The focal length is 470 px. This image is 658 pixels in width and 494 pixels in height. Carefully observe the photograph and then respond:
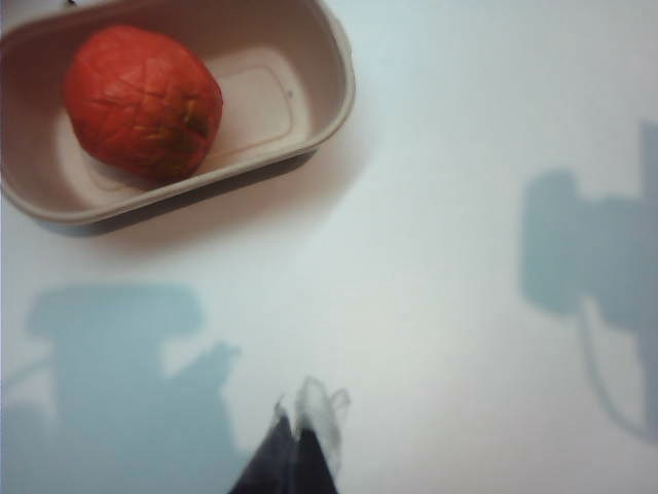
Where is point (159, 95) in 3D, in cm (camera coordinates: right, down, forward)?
(-8.0, -6.9, 21.2)

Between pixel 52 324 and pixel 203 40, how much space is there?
7.16 inches

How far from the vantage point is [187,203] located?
27.7 cm

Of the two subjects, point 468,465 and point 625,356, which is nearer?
point 468,465

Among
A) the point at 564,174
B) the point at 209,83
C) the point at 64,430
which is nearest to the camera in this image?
the point at 209,83

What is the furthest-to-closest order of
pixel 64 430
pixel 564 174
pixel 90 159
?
1. pixel 564 174
2. pixel 90 159
3. pixel 64 430

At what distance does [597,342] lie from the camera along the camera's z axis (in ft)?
0.953

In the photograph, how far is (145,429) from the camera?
256 millimetres

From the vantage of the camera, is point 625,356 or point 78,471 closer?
point 78,471

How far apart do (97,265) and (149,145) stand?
0.291ft

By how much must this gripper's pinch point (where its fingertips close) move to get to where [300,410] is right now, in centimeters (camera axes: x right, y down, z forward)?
(-1.2, 5.4, 17.1)

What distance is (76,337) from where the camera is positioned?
25.9cm

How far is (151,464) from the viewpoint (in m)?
0.253

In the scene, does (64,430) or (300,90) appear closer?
(64,430)

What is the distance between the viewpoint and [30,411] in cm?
25.1

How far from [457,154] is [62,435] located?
0.280 meters

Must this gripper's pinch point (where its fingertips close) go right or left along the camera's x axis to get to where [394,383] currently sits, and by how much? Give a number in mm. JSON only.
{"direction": "right", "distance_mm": 42}

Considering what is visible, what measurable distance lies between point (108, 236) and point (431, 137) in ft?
0.672

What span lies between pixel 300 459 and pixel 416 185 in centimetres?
23.1

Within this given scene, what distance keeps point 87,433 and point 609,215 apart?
338 millimetres

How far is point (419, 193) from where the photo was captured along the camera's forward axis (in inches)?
11.56

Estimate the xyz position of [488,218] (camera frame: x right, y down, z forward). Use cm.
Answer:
(9.6, -1.9, 29.6)

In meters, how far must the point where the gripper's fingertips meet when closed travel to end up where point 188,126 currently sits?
0.173

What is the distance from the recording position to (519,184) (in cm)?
30.2

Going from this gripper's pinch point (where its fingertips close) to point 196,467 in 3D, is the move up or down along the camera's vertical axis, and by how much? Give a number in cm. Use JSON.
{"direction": "down", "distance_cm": 8.2}

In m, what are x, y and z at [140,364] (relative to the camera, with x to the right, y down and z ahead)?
(-0.110, 0.065, 0.260)

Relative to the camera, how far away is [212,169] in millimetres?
279
